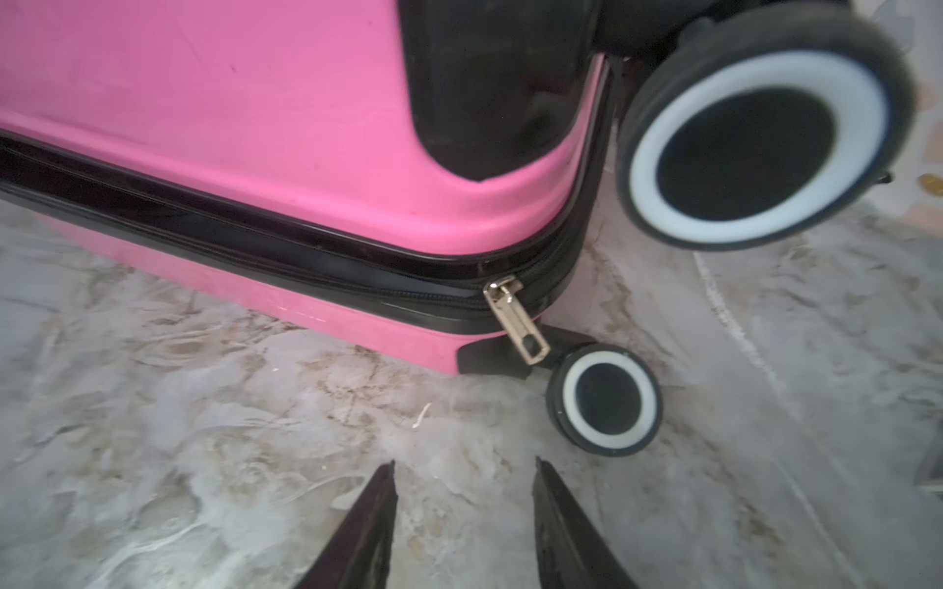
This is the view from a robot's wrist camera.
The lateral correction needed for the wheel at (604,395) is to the right.
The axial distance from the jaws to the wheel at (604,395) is 7cm.
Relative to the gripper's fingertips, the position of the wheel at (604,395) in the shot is higher.
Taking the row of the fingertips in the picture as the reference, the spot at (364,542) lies below it.
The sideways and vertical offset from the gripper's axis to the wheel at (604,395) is 7cm to the right and 4cm down.
